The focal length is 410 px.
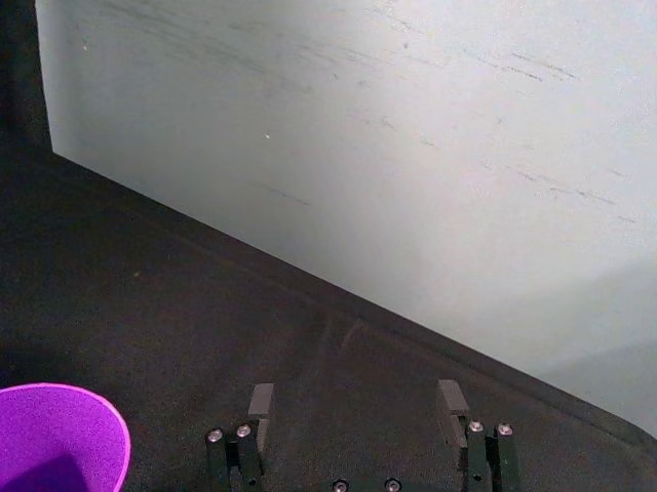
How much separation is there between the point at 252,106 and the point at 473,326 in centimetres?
55.2

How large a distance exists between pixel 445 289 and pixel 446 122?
11.19 inches

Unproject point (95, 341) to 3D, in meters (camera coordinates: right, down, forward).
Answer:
(-0.165, 0.068, 0.285)

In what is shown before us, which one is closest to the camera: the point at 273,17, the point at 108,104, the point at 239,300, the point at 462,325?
the point at 239,300

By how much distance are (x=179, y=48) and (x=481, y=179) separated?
0.56 metres

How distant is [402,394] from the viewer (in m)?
0.33

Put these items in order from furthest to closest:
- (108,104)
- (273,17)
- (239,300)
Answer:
(108,104) > (273,17) > (239,300)

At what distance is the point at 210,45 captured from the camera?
0.68 meters

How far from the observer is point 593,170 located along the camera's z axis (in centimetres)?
57.2

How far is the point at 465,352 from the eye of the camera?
395 millimetres

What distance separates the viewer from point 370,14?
0.59m

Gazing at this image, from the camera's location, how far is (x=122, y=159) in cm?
83.5

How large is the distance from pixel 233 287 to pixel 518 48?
1.636ft

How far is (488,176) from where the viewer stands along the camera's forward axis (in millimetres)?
621

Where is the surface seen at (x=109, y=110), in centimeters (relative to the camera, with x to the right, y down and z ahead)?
(-43.5, -27.2, 79.9)

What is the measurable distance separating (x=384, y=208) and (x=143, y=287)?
444mm

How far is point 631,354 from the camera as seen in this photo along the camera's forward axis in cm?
64.9

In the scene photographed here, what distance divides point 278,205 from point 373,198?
0.591ft

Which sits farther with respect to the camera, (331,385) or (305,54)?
(305,54)

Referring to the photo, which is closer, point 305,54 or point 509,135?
point 509,135

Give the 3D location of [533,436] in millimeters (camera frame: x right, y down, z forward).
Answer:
(168, 155, 327)

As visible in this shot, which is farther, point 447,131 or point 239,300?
point 447,131

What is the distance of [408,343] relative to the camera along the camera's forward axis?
38.1 centimetres
